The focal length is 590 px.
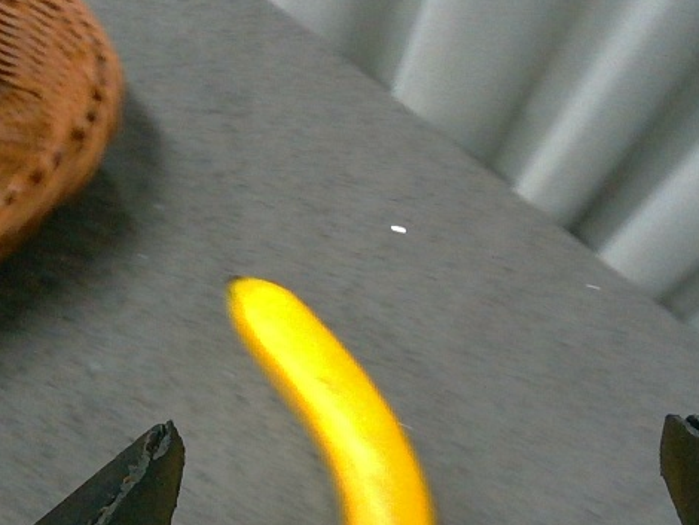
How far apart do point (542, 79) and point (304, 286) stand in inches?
8.70

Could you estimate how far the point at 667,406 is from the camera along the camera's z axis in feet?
1.097

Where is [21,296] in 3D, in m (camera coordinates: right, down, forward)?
(-0.156, 0.016, 0.280)

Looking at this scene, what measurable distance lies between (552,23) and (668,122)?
94 millimetres

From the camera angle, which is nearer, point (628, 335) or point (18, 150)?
point (18, 150)

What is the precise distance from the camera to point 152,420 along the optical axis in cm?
25.9

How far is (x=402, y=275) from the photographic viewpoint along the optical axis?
34.6 cm

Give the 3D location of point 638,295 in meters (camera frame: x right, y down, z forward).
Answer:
(0.191, 0.022, 0.387)

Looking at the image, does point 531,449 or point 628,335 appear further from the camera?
point 628,335

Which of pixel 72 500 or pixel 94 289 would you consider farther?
pixel 94 289

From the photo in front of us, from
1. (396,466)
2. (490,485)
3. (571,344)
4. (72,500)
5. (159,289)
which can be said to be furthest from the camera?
(571,344)

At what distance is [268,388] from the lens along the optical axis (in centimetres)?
28.1

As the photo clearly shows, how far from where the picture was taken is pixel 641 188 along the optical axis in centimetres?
38.4

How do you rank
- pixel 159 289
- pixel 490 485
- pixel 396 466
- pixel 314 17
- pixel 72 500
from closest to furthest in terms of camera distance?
pixel 72 500
pixel 396 466
pixel 490 485
pixel 159 289
pixel 314 17

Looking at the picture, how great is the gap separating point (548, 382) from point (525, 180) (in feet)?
0.506

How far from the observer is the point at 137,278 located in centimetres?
30.3

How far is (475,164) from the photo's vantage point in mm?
431

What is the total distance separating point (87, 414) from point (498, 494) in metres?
0.192

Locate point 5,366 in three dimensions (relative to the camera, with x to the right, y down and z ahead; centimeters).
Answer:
(-15.1, 4.6, 25.8)

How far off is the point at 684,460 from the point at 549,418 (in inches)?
9.02

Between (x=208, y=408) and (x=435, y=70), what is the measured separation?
276 millimetres

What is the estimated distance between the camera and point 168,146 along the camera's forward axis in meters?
0.367

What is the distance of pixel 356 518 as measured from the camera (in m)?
0.222
